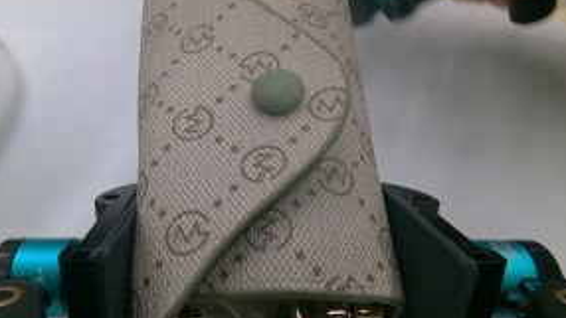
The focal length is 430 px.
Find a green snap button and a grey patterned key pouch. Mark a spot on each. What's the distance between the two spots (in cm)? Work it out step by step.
Green snap button: pixel (278, 91), depth ≈ 9.3 cm
Grey patterned key pouch: pixel (266, 273), depth ≈ 8.5 cm
Difference across the image ≈ 3.8 cm
Depth difference = 9.3 − 8.5 = 0.8 cm
Total distance = √(difference across the image² + depth difference²) = √(3.8² + 0.8²) = 3.9 cm
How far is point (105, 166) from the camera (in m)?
0.23
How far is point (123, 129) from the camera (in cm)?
24.4
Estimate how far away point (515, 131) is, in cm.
24.3
